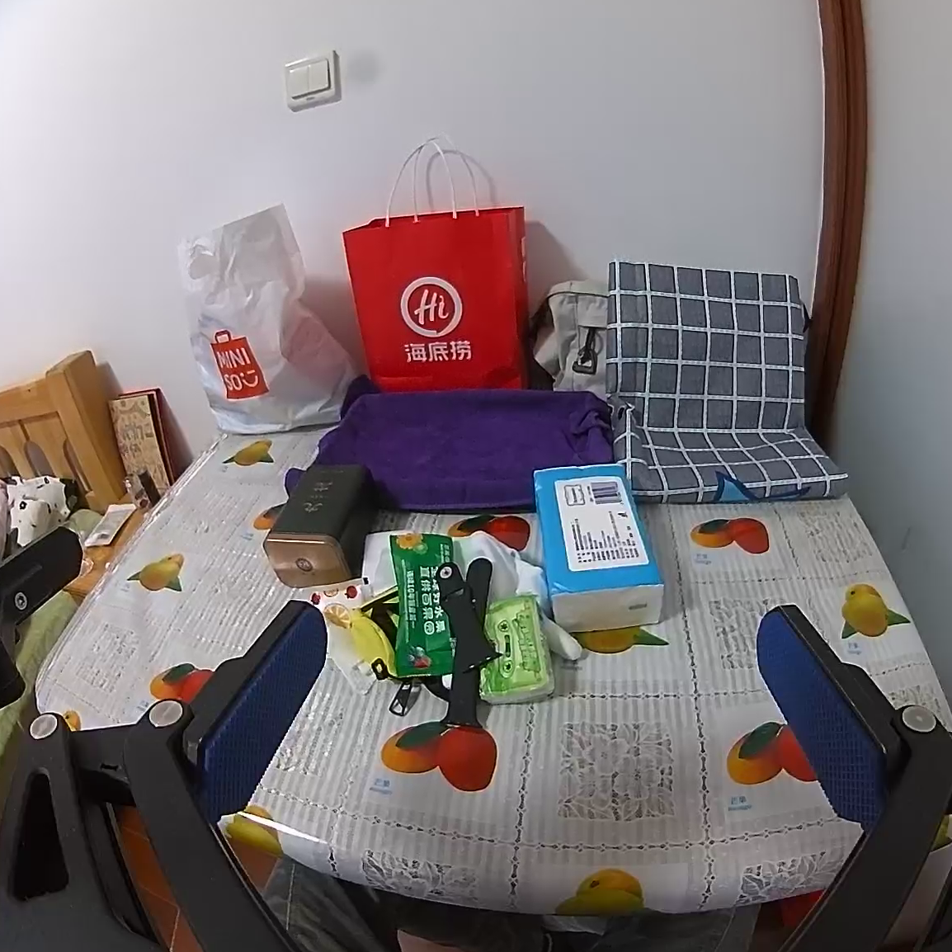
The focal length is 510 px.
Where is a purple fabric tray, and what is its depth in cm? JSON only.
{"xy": [433, 448], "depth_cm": 63.5}
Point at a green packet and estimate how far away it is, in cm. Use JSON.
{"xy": [424, 646], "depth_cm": 36.5}
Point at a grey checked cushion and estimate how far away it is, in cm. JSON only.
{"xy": [704, 347], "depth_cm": 60.9}
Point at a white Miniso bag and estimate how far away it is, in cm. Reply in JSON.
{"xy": [273, 370], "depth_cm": 61.0}
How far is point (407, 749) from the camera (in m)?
0.32
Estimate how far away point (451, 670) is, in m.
0.35
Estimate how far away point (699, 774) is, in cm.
29.3
